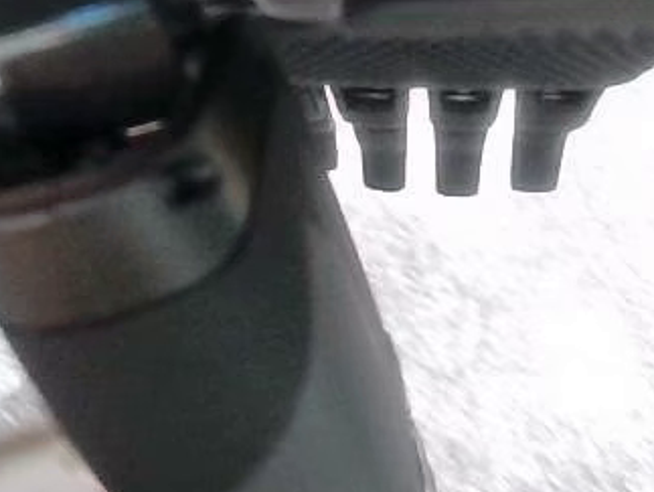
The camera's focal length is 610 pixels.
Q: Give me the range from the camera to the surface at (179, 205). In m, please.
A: 0.05
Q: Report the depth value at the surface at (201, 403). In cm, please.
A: 6
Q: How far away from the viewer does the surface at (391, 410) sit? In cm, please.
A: 8
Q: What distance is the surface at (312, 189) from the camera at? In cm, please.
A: 7
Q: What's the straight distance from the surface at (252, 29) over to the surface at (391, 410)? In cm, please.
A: 5
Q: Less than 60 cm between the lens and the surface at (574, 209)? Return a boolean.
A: true
